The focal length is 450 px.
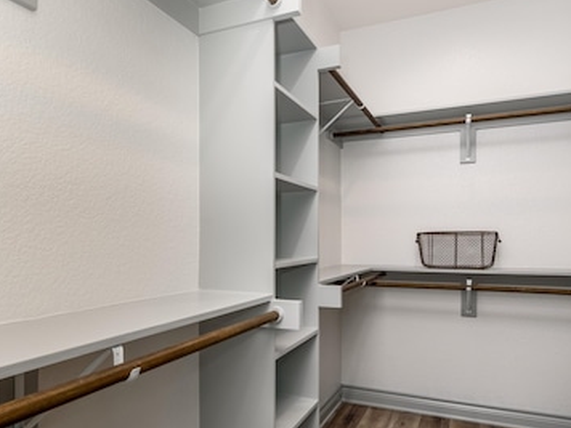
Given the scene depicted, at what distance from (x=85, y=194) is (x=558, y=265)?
2543 mm

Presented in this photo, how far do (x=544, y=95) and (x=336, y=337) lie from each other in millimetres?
1697

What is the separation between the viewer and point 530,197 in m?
2.65

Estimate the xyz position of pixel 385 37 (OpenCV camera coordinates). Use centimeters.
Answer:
(61, -110, 299)

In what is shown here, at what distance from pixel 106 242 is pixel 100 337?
427mm

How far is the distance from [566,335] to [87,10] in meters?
2.77

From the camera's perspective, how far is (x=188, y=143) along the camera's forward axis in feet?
4.57

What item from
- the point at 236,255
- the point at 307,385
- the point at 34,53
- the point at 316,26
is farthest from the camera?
the point at 316,26

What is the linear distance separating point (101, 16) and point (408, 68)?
2.23 m

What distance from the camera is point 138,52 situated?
1.20m

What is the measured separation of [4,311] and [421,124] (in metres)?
2.39

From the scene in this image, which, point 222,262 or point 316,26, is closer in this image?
point 222,262

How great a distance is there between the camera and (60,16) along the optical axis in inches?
37.9

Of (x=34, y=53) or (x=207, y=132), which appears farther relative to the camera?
(x=207, y=132)

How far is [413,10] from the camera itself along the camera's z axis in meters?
2.86

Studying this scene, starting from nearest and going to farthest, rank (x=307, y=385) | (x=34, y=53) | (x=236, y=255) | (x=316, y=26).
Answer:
(x=34, y=53), (x=236, y=255), (x=307, y=385), (x=316, y=26)

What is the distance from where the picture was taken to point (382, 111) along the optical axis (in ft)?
9.70

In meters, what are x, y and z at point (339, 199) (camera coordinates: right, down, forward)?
(0.33, -0.08, 2.96)

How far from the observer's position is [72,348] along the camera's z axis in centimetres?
61

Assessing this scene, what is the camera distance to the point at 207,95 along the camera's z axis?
1447 millimetres

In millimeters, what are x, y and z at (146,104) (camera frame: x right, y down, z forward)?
(-384, -295, 1219)

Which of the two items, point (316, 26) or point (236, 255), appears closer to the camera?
point (236, 255)

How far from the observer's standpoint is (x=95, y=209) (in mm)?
1028
